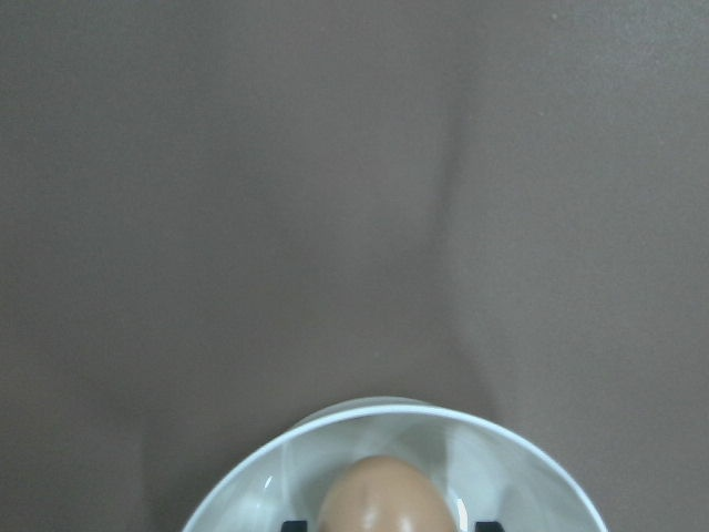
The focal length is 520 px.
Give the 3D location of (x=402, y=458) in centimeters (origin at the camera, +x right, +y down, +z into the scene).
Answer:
(1.6, 6.3, 17.1)

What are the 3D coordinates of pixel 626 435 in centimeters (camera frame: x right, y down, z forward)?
(9.4, 5.7, 17.7)

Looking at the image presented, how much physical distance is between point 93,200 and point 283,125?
0.217 ft

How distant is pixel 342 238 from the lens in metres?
0.171

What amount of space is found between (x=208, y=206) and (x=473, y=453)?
0.119m

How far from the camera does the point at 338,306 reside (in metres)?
0.172

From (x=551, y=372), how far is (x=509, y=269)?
38 millimetres

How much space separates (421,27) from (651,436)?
0.522ft

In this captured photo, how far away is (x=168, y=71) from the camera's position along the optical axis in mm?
166

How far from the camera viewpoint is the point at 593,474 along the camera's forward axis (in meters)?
0.177

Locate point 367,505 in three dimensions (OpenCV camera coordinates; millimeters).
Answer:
(3, 66, 144)

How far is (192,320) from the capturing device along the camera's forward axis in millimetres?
170

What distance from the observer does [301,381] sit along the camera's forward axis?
17.2 cm

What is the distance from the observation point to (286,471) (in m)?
0.169

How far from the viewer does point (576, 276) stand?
0.570 ft

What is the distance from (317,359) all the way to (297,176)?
6.1 centimetres

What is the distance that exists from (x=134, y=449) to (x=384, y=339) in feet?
0.299

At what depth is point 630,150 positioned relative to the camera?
172 mm
